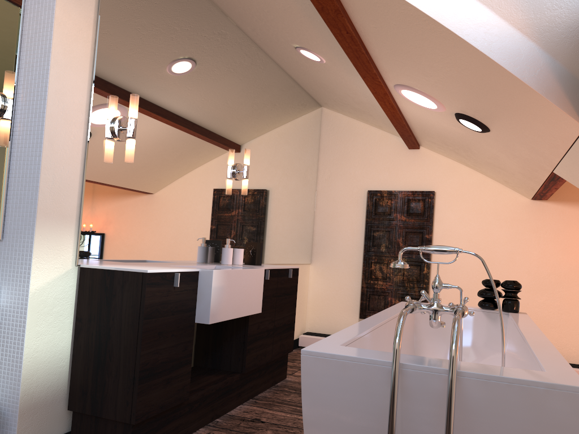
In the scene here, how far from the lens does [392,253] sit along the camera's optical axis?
16.0ft

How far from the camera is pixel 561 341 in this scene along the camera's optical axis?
438cm

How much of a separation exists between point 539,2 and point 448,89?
0.76m

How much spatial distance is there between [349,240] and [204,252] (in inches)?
86.7

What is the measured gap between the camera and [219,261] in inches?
134

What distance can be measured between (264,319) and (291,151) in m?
1.83

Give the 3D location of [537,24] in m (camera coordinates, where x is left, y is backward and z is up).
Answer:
(-0.99, -2.01, 0.85)

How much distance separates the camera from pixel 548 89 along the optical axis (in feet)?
6.77

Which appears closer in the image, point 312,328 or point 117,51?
point 117,51

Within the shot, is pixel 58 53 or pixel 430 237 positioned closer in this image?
pixel 58 53

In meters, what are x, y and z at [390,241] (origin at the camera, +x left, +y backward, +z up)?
(-0.99, -4.89, -0.04)

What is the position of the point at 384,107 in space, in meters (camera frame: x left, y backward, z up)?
(-0.68, -3.60, 0.94)

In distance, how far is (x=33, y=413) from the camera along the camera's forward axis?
208 cm

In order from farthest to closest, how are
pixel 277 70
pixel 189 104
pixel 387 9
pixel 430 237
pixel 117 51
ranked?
1. pixel 430 237
2. pixel 277 70
3. pixel 189 104
4. pixel 117 51
5. pixel 387 9

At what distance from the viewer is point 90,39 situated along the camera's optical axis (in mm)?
2265

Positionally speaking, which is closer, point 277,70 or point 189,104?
point 189,104

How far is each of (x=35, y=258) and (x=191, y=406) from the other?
42.8 inches

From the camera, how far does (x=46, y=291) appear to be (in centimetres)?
209

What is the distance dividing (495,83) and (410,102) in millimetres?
1208

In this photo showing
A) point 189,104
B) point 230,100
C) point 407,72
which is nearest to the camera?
point 407,72

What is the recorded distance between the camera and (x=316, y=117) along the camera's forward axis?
16.9 ft

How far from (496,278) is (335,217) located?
1638 mm

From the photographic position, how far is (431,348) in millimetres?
3349
